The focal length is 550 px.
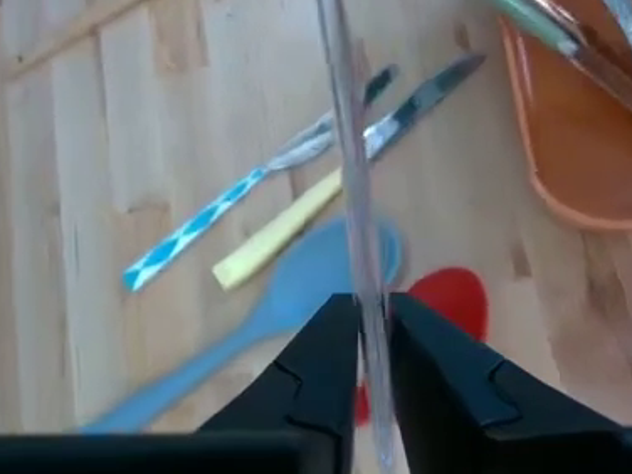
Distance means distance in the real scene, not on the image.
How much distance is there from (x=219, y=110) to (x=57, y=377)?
0.217 m

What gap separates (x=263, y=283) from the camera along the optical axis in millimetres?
351

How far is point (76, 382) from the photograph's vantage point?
0.379 metres

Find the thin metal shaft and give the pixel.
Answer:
(355, 182)

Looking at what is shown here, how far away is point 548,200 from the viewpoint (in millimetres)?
238

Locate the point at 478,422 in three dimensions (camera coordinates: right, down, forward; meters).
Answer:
(0.019, 0.021, 0.062)

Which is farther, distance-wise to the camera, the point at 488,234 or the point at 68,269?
the point at 68,269

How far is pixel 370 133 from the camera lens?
1.129ft

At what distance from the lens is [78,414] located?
1.228 ft

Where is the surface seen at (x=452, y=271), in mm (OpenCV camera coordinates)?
(72, 18, 286)

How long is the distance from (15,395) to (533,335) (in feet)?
1.145

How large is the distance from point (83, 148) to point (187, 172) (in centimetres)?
9.1

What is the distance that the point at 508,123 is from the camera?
0.324 metres

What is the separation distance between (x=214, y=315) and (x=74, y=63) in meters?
0.231

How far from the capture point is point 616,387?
0.286 meters

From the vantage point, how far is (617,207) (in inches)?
11.63

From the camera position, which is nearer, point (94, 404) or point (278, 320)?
point (278, 320)

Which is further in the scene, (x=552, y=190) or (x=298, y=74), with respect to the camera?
(x=298, y=74)
